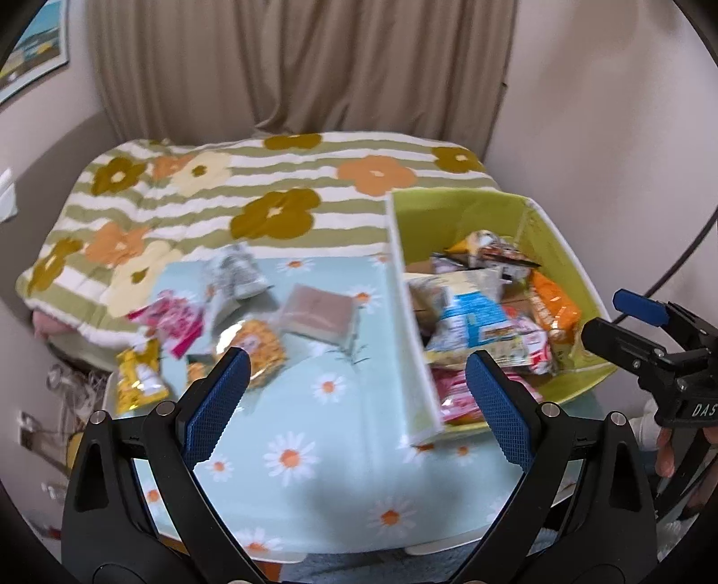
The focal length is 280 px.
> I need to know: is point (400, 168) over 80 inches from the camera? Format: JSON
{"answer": false}
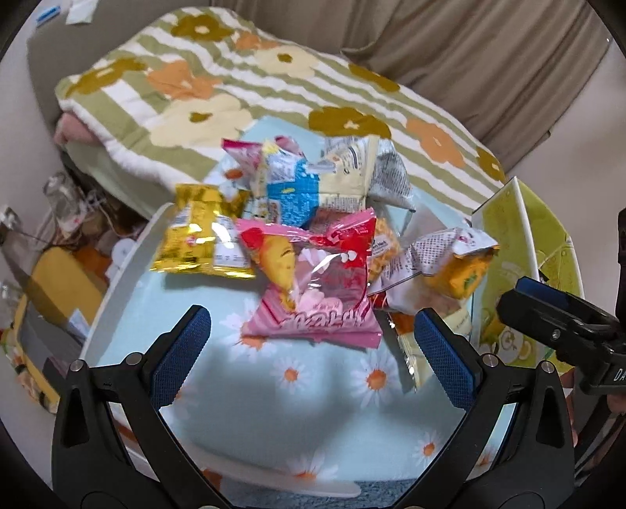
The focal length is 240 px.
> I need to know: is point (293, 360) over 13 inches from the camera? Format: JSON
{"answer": false}
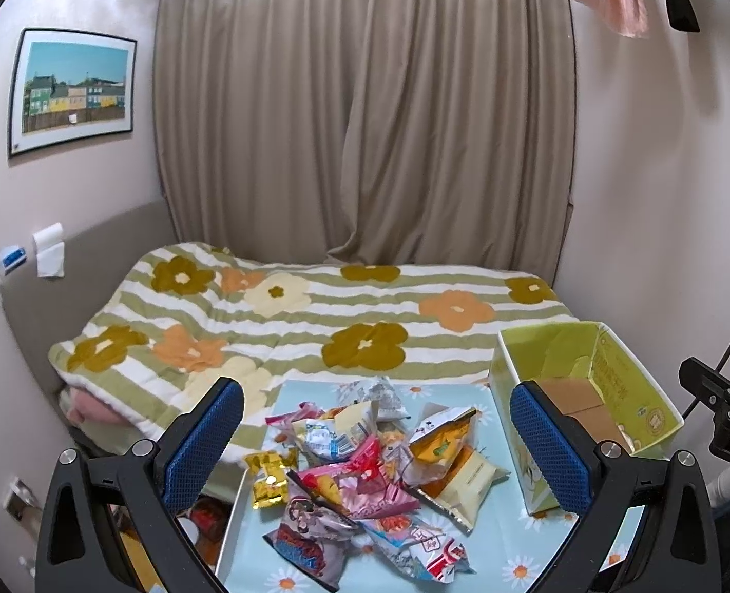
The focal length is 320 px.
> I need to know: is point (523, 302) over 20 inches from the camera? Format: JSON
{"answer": true}
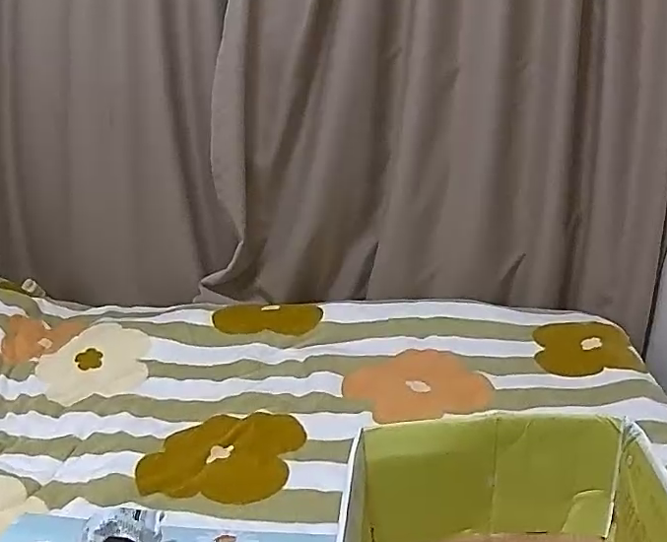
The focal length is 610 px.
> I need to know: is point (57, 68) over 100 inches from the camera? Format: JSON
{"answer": false}
